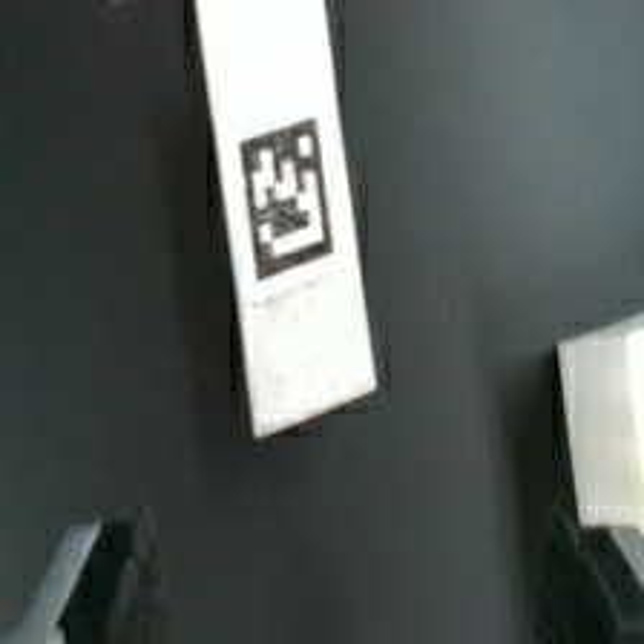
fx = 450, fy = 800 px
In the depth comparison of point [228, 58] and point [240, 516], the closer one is point [228, 58].
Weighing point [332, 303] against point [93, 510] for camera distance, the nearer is point [332, 303].
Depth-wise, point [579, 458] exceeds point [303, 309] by 1 inch.
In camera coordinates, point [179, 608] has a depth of 5 inches.
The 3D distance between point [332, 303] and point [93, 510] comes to 3 inches.
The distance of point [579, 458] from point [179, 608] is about 5 inches.
